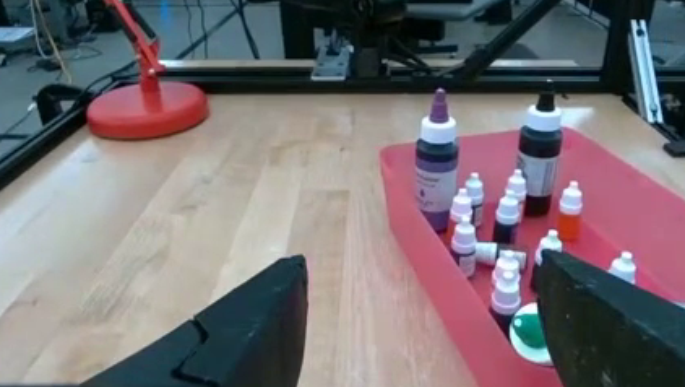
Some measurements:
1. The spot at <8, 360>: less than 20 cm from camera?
no
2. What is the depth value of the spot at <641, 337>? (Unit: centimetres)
6.9 cm
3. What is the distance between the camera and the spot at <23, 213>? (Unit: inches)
19.8 in
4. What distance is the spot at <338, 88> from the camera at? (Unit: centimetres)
76.4 cm
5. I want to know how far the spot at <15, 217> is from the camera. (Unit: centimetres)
50.0 cm
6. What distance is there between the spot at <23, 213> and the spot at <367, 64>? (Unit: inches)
18.4 in
